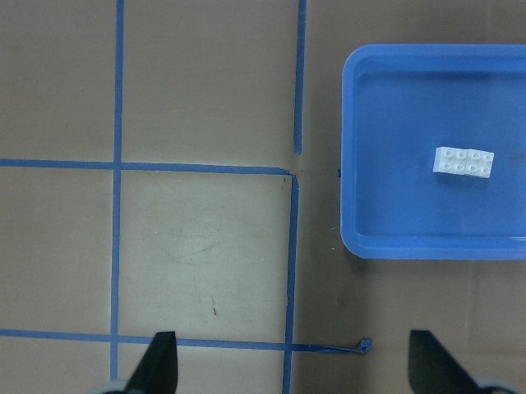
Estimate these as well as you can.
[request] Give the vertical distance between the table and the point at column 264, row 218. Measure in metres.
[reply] 0.000 meters.
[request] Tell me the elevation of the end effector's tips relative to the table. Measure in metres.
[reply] 0.355 meters.
